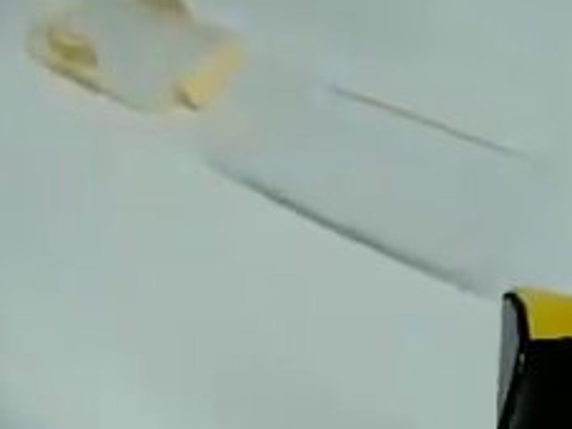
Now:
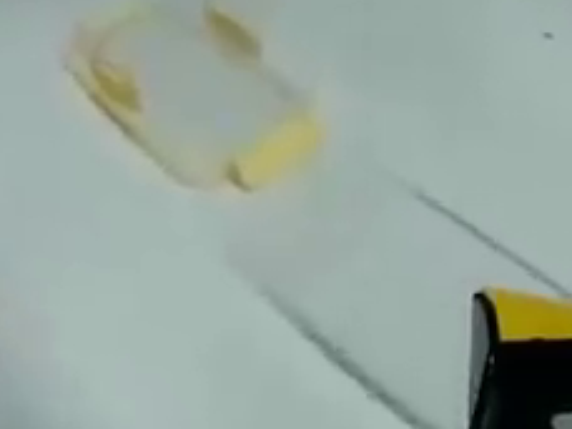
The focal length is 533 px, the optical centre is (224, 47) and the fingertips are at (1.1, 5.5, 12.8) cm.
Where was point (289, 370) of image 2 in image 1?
[259, 224]
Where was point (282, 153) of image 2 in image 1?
[220, 77]
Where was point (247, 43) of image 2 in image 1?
[176, 6]
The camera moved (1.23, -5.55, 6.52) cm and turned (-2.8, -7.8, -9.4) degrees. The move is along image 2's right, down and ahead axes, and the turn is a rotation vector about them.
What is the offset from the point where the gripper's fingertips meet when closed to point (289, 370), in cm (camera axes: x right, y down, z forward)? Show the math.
Match in image 1: (259, 224)
Lens distortion: too large to triangulate
Depth by eye ≈ 19.4 cm
Right of the camera ≈ 2.8 cm
Down from the camera ≈ 13.6 cm
Offset = (right, down, depth) - fingertips = (2.8, 13.6, 19.4) - (1.1, 5.5, 12.8) = (1.7, 8.1, 6.6) cm
Between the fingers? no
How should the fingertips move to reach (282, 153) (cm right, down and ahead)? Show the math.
Match in image 1: (220, 77)
Lens distortion: small
With the camera's turn undone = (220, 77) rotated by (2.8, 7.8, 9.4) degrees = (290, 56)
Shift in y = 56 - 153 = -97 px
Pixels from centre = 56 - 47 = 9 px
Depth = (focal length * move down - pixels from centre * move ahead) / shift = (533 * (-5.55) - 9 * 6.52) / (-97) = (-2958.15 - 58.68) / (-97) = -3016.83 / (-97) = 31.1 cm
Right of the camera = (x - centre x) * depth / focal length = (282 - 224) * 31.1 / 533 = 3.4 cm
Down from the camera = (y - centre y) * depth / focal length = (153 - 47) * 31.1 / 533 = 6.2 cm
Offset = (right, down, depth) - fingertips = (3.4, 6.2, 31.1) - (1.1, 5.5, 12.8) = (2.3, 0.7, 18.3) cm
Between the fingers? no
